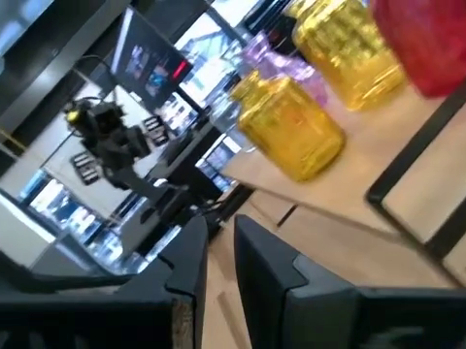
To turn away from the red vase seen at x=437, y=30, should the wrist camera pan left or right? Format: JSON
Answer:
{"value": "left"}
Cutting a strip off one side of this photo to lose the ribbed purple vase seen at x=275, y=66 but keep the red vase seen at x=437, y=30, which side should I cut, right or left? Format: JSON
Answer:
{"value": "left"}
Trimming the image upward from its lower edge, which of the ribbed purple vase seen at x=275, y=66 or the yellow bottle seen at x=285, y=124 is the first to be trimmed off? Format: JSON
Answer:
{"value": "the yellow bottle"}
